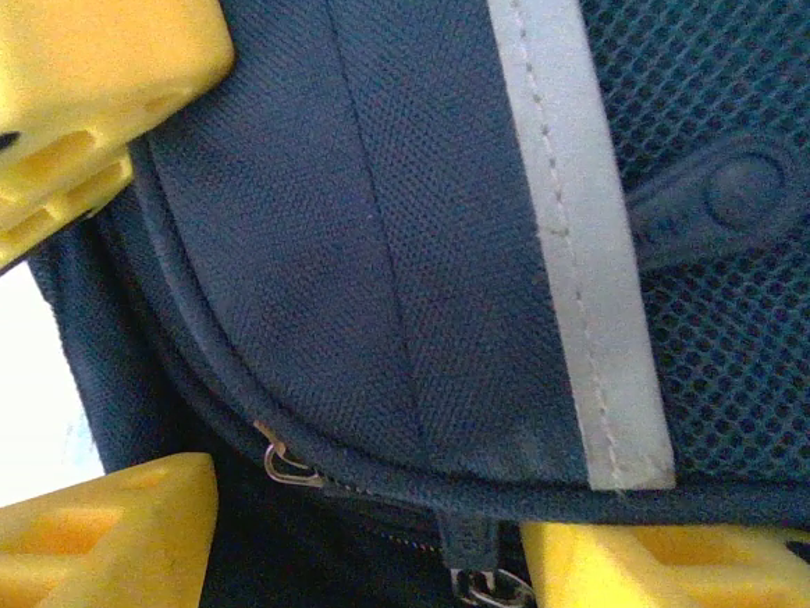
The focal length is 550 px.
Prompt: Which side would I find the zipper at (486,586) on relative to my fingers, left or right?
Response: Right.

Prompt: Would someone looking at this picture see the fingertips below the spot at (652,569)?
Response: No.

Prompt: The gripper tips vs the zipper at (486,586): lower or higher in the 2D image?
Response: Higher.

